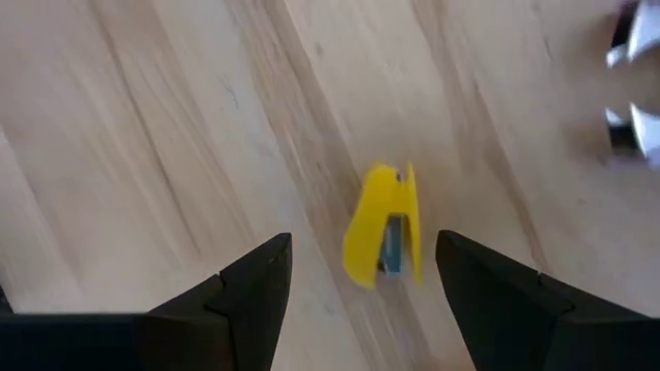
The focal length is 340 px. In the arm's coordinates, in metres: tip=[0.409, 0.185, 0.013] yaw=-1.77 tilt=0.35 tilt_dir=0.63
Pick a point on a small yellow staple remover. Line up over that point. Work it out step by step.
Small yellow staple remover: at (385, 239)
Going straight down, the gripper lands at: (364, 244)
Offset right in the picture: about 0.006 m
Offset up in the picture: about 0.004 m
Picture right, in the arm's axes = (cos(yaw), sin(yaw)) = (cos(-1.77), sin(-1.77)) = (-0.198, -0.980)
Picture up, in the arm's axes = (-sin(yaw), cos(yaw)) = (0.980, -0.198)
Move = offset right * picture right + offset up * picture up = 0.006 * (-0.198, -0.980) + 0.004 * (0.980, -0.198) = (0.003, -0.007) m
New position = tip + move = (0.409, 0.185) + (0.003, -0.007) = (0.412, 0.178) m
Distance to move = sqrt(0.003^2 + (-0.007)^2) = 0.008 m
Already lined up (within 0.02 m)? 0.008 < 0.02, so yes
